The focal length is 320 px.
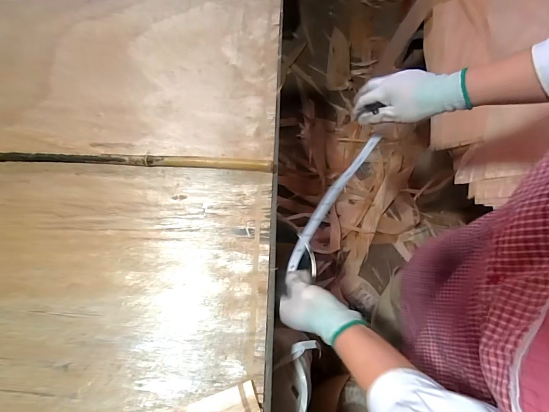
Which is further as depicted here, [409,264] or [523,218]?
[409,264]

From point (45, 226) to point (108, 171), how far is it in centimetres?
12.4

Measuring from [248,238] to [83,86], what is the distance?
416 mm

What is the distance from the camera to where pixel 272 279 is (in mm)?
456

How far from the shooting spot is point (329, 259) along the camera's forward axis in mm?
1221

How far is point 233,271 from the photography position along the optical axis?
0.455 m

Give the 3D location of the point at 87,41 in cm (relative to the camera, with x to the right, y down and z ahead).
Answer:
(-36.3, -32.1, 61.3)

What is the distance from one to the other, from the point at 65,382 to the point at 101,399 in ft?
0.181

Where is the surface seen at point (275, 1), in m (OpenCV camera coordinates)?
(0.001, -0.420, 0.646)

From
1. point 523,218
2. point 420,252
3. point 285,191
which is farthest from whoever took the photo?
point 285,191

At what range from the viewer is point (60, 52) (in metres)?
0.615

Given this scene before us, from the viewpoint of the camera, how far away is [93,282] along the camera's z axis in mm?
451

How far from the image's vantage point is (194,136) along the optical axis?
0.530 m

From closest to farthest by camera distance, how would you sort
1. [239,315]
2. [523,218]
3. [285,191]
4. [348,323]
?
[523,218] → [348,323] → [239,315] → [285,191]

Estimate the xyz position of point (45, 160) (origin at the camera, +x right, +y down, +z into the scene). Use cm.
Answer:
(-37.3, -7.4, 51.6)

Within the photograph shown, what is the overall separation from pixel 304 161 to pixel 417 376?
1.144 metres

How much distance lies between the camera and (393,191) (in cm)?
130.2

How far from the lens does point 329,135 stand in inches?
58.19

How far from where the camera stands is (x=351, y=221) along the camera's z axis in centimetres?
129.7

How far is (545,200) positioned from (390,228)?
3.573ft

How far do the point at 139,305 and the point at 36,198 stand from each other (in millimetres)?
252

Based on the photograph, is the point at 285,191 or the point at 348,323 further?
the point at 285,191

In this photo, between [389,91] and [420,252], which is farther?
[420,252]
